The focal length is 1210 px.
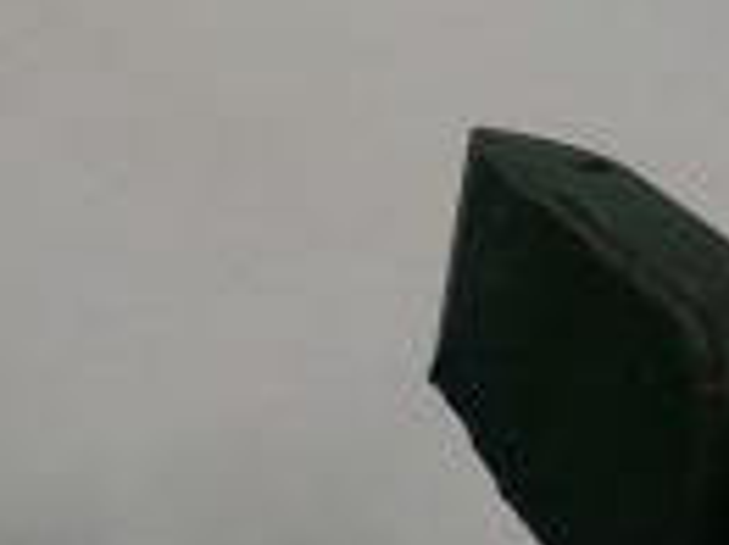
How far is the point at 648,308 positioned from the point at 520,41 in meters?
0.17

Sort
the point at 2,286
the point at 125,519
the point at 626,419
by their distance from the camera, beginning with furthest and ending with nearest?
1. the point at 2,286
2. the point at 125,519
3. the point at 626,419

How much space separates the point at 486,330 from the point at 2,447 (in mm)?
74

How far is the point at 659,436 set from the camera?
8.9cm

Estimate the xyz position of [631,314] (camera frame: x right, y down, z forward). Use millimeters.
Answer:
(18, 3, 92)

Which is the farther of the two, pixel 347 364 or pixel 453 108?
pixel 453 108

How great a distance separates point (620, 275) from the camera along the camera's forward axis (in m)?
0.09

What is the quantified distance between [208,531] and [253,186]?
6.7 cm

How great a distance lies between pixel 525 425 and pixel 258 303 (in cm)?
8.4

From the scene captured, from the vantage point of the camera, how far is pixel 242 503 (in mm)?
158

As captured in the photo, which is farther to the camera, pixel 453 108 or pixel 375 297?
pixel 453 108

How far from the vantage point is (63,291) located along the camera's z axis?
0.17 metres

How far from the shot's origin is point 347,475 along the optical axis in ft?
0.55

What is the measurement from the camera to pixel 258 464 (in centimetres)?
16.3

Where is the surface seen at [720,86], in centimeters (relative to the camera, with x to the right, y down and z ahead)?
(6.4, -3.5, 25.1)

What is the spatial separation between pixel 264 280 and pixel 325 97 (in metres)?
0.05

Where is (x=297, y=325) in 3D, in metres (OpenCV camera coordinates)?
(-0.010, 0.008, 0.182)

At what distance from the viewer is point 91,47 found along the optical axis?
0.22 metres

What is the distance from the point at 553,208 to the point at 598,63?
6.10 inches

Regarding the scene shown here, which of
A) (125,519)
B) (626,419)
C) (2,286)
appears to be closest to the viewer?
(626,419)

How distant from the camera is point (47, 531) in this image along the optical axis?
0.15m

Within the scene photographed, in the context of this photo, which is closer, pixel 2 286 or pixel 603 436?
pixel 603 436

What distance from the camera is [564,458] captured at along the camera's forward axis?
0.10m
